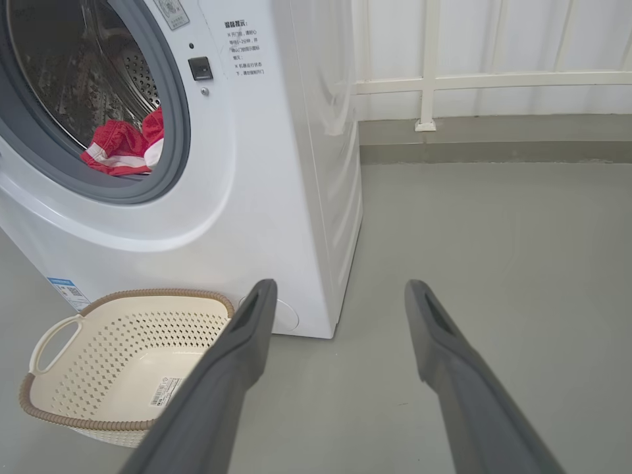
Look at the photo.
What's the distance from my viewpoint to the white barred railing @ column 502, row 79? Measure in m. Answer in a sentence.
The white barred railing @ column 502, row 79 appears at a camera distance of 0.972m.
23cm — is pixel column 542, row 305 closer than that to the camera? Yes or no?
No.
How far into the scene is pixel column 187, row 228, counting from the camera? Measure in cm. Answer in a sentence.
Pixel column 187, row 228 has a depth from the camera of 48.4cm.
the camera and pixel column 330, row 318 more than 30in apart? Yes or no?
No.
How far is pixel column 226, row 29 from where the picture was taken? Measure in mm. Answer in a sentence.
Pixel column 226, row 29 lies at roughly 289mm from the camera.
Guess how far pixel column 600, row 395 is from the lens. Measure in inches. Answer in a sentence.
Measured from the camera, pixel column 600, row 395 is 16.6in away.
